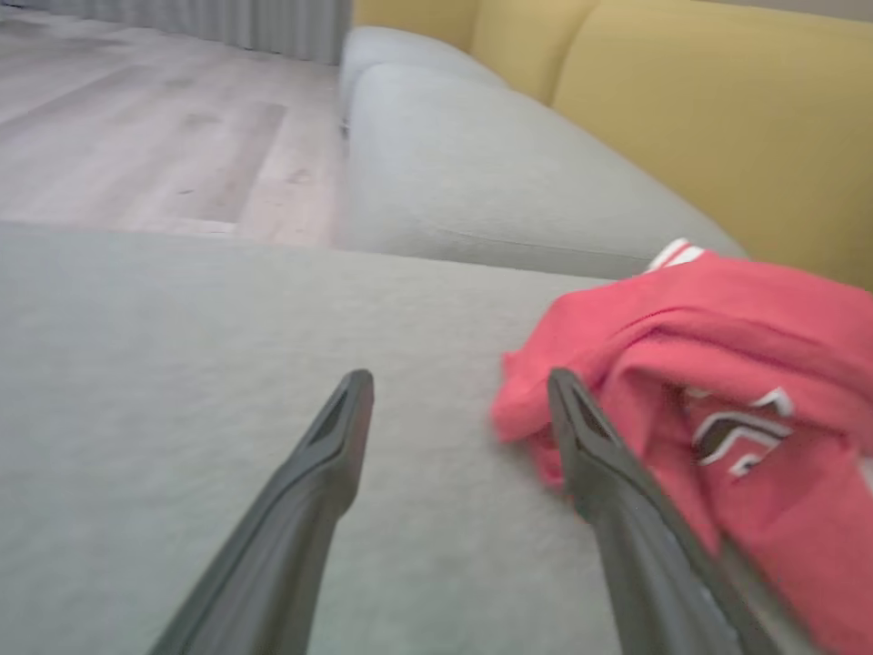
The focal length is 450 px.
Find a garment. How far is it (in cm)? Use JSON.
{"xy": [758, 376], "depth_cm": 14.0}
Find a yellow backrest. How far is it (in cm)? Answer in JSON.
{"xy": [839, 133], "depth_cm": 59.3}
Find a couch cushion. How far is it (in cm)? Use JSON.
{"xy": [487, 185], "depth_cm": 55.2}
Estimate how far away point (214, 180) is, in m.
1.199
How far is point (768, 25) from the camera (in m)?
0.753
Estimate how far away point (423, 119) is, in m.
0.756
